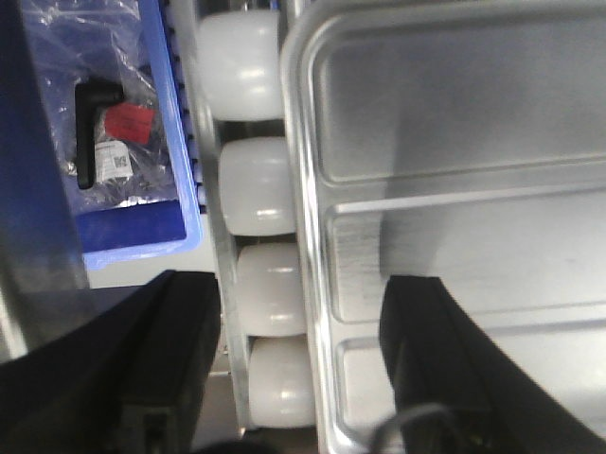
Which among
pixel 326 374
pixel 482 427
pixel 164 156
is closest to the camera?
pixel 482 427

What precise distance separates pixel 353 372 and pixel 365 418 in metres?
0.018

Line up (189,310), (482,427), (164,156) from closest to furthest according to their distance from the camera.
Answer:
1. (482,427)
2. (189,310)
3. (164,156)

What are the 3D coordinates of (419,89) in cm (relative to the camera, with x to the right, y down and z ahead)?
(3.0, -2.7, 11.0)

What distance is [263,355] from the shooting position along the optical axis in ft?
0.509

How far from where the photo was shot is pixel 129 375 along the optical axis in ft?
0.277

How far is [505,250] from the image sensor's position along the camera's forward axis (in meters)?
0.128

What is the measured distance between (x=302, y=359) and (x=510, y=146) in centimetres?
8.9

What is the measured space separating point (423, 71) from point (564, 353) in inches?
3.79

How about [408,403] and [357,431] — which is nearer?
[408,403]

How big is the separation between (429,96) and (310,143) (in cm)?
3.0

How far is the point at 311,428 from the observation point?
15.7 cm

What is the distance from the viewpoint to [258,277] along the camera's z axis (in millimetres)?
143

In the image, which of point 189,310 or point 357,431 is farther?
point 357,431

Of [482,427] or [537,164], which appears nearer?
[482,427]

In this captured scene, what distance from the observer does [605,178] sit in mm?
120

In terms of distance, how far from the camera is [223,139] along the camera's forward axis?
13.6 cm

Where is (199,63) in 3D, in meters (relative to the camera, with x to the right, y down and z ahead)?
(-0.023, -0.036, 0.119)

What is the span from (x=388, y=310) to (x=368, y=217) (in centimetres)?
2.6

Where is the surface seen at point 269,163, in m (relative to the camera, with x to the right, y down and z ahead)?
(-0.006, -0.012, 0.127)

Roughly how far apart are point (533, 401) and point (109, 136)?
0.629 metres

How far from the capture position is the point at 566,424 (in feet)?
0.227

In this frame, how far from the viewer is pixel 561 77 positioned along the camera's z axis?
0.109 m
